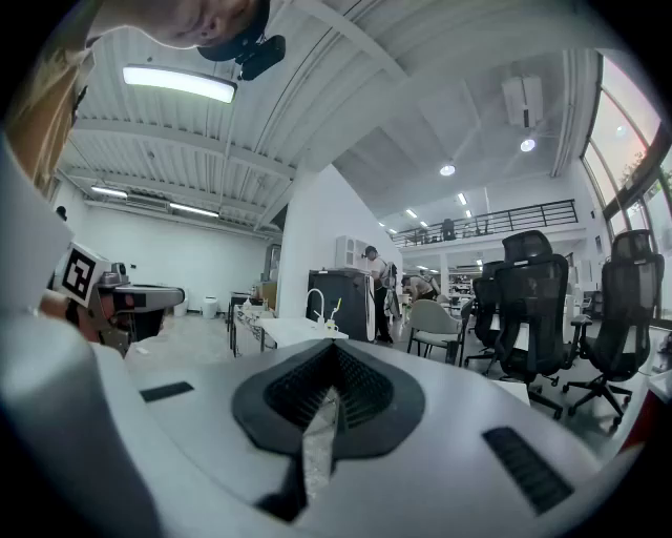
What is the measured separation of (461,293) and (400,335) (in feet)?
13.476

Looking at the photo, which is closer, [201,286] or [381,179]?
[201,286]

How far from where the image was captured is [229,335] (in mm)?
2647

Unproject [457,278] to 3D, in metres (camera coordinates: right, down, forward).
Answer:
(4.568, 0.557, 5.075)

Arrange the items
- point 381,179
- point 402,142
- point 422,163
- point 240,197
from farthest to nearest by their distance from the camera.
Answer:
1. point 381,179
2. point 422,163
3. point 402,142
4. point 240,197

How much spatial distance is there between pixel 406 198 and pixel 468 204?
2610mm

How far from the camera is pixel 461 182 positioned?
184.06 inches

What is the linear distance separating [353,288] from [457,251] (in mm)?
5221

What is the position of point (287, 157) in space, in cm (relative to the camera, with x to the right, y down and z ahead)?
(-69.5, -154.8, 198.8)

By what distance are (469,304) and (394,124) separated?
5237 mm

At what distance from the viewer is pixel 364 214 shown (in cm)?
392.8

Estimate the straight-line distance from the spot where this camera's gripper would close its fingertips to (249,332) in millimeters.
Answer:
1901

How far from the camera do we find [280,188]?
2568 millimetres

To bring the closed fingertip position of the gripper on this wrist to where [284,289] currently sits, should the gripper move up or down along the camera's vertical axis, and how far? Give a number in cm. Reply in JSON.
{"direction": "down", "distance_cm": 23.4}

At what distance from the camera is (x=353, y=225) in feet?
11.827

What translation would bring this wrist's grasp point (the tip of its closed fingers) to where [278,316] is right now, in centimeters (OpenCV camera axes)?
(-65.4, 56.4, 164.0)

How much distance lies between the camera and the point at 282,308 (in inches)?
67.27

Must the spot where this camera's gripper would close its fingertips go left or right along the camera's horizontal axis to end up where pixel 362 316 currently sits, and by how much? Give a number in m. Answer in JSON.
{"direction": "right", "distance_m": 0.300}

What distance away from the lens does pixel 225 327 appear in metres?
3.119

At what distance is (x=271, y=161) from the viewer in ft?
6.506

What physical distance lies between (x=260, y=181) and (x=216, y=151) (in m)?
1.003

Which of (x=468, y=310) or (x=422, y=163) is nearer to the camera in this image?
(x=468, y=310)

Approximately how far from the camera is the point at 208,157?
177.7 cm

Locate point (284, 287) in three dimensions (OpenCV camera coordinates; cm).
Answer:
(-58.2, 26.4, 174.1)

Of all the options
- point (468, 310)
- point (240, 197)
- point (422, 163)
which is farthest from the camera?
point (422, 163)

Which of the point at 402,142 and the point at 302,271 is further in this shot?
the point at 402,142

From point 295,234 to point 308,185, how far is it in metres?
0.680
